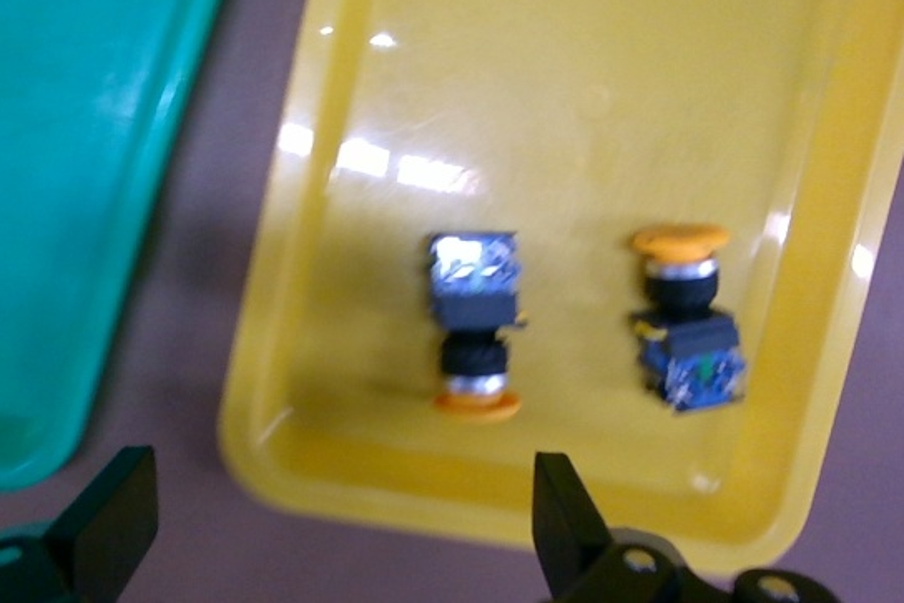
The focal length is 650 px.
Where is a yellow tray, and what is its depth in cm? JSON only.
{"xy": [838, 100], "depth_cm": 29.7}
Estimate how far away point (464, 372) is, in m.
0.27
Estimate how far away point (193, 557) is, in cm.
28.6
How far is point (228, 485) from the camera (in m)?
0.29
